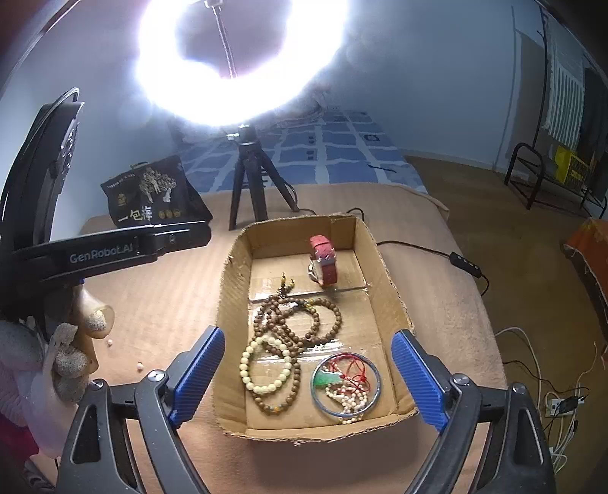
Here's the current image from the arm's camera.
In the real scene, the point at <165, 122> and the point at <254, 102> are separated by 40 in, point to point.
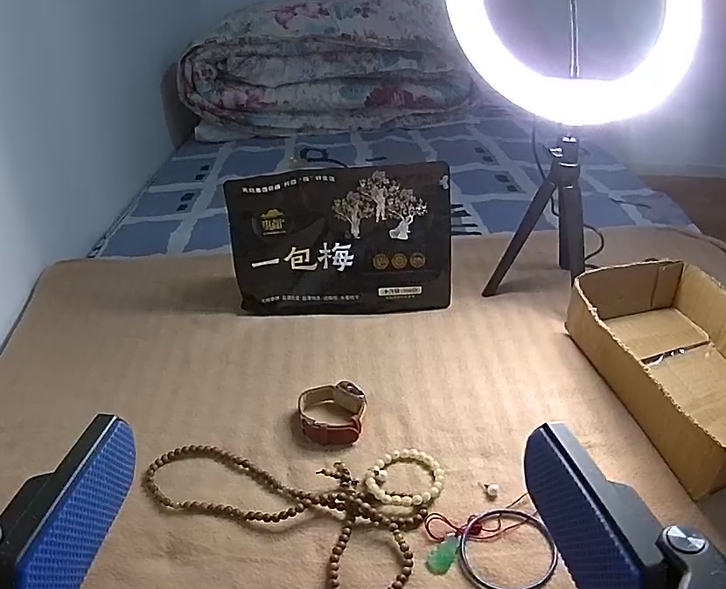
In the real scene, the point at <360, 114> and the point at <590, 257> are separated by 29 in, point to point.
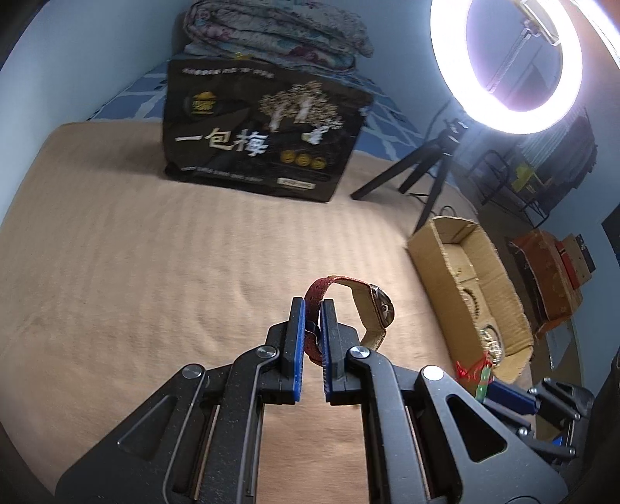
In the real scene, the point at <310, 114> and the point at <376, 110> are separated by 26 in, point to point.
